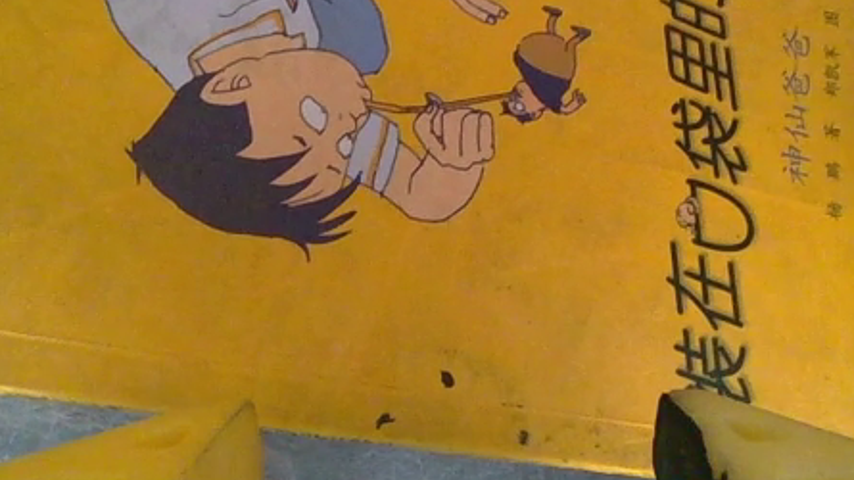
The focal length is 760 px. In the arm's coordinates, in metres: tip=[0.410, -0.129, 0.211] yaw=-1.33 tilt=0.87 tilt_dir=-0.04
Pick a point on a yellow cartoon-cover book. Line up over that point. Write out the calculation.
Yellow cartoon-cover book: at (419, 75)
Spot straight below the gripper: (425, 435)
Gap right in the picture ≈ 0.000 m
Gap up in the picture ≈ 0.058 m
Picture right, in the arm's axes = (cos(yaw), sin(yaw)) = (cos(-1.33), sin(-1.33)) = (0.238, -0.971)
Picture up, in the arm's axes = (-sin(yaw), cos(yaw)) = (0.971, 0.238)
Move = gap right × picture right + gap up × picture up = 0.000 × (0.238, -0.971) + 0.058 × (0.971, 0.238) = (0.056, 0.014) m
Goal = tip + move = (0.410, -0.129) + (0.056, 0.014) = (0.466, -0.115) m
Distance to move = √(0.056² + 0.014²) = 0.058 m
Lined up to begin with (within 0.02 m)? 0.058 ≥ 0.02, so no
